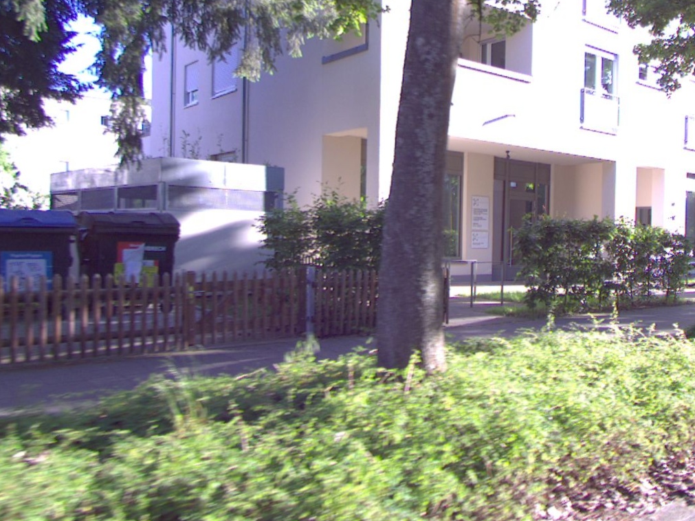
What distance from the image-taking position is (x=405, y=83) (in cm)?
460

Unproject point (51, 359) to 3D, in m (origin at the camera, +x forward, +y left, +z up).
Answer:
(6.83, 2.82, -0.90)

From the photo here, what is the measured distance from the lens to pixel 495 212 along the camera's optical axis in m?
23.4

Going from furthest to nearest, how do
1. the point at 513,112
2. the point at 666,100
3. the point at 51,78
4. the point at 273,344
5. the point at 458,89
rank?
1. the point at 666,100
2. the point at 51,78
3. the point at 513,112
4. the point at 273,344
5. the point at 458,89

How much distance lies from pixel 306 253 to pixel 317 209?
2.02 ft

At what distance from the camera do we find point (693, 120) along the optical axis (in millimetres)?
21927

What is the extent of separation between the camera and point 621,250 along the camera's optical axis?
12.8 meters

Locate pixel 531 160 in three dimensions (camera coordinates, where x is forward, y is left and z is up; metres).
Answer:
(20.82, -5.76, 2.99)

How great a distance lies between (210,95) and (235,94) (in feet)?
5.39

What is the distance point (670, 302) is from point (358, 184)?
25.2 ft

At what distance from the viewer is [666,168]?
69.6 feet

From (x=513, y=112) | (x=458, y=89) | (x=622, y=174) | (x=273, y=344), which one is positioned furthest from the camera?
(x=622, y=174)

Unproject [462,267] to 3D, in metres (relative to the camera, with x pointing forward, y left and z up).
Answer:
(19.11, -3.29, -0.19)

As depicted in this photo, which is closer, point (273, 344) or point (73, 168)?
point (273, 344)

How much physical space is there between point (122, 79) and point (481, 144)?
402 inches

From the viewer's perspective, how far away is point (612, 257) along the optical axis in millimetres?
12968

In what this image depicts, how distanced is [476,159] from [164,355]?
1379 cm

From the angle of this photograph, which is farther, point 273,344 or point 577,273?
point 577,273

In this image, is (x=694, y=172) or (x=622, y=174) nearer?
(x=622, y=174)

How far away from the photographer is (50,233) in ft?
30.7

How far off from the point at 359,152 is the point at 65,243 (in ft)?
28.5

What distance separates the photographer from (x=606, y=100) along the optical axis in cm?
1904

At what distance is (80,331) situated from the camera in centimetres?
850
